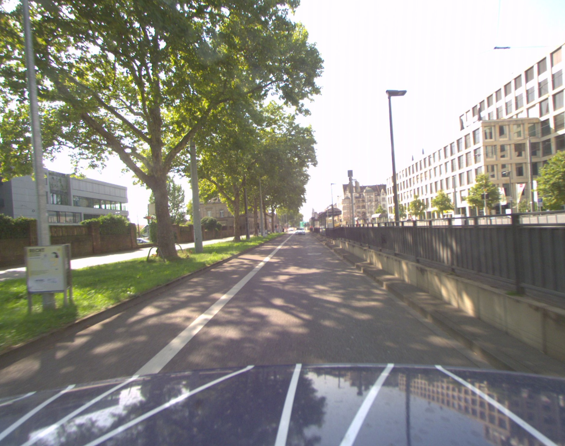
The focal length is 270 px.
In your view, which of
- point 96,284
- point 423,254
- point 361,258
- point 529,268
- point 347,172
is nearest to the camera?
point 529,268

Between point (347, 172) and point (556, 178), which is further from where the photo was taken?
point (556, 178)

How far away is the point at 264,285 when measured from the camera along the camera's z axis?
796 cm

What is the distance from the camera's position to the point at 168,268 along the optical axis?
11.5m

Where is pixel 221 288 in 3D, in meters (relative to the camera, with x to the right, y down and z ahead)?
(-1.71, 1.88, 7.87)

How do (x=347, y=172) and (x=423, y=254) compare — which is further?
(x=347, y=172)

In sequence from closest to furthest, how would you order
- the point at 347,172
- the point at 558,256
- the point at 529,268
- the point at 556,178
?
the point at 558,256 → the point at 529,268 → the point at 347,172 → the point at 556,178

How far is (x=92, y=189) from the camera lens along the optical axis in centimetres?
6904

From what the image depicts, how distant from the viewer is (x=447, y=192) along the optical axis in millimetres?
52793

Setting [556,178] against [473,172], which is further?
[473,172]

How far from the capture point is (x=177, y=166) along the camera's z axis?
2556cm

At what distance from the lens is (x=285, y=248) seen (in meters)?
20.6

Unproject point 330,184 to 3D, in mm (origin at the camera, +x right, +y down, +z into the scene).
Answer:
(4029, -3140, 22103)

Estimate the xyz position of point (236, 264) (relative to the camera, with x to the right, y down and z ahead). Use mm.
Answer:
(-2107, 1953, 12951)

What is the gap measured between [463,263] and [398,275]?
2.61 metres

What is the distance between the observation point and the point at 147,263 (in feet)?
42.8

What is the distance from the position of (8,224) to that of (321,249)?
58.7 ft

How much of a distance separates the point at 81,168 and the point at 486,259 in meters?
21.4

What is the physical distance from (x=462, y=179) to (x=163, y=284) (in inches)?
2623

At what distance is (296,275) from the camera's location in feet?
30.0

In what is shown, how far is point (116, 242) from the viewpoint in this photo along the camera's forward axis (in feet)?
78.6

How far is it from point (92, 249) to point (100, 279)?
14.4 meters

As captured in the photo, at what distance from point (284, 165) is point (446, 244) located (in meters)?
22.4
